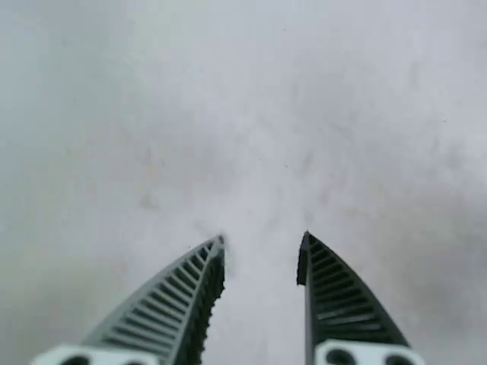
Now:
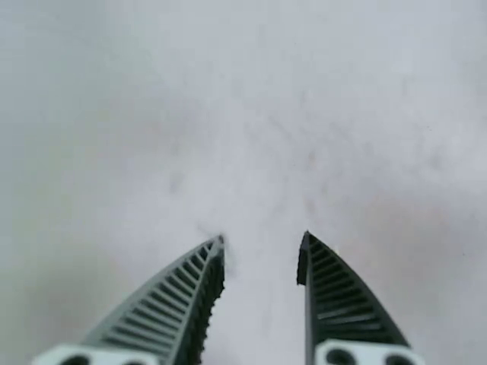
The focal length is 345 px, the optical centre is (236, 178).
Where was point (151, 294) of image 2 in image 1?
on the gripper
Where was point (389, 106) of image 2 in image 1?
[401, 98]
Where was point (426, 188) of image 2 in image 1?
[449, 194]
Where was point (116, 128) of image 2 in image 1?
[78, 133]
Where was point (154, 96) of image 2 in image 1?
[122, 94]
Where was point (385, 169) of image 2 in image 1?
[399, 174]
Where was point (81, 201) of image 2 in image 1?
[38, 220]
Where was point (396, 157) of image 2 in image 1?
[412, 158]
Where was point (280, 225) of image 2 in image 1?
[276, 243]
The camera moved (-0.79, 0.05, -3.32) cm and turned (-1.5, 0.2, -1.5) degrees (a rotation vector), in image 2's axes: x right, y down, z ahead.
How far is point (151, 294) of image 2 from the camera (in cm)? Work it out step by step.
In image 1: it moves with the camera, so can't triangulate
Depth by eye ≈ 10.1 cm
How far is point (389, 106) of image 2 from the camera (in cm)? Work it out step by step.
In image 1: (401, 98)
Lens distortion: small
Corrected for the turn = (401, 98) rotated by (1.5, -0.2, 1.5) degrees = (403, 93)
Disparity in x = 403 − 389 = 14 px
Pixels from centre = 403 − 236 = 167 px
Depth = (focal length × move right − pixels from centre × move ahead) / disparity = (345 × (-0.79) − 167 × (-3.32)) / 14 = (-272.55 − (-554.44)) / 14 = 281.89 / 14 = 20.1 cm
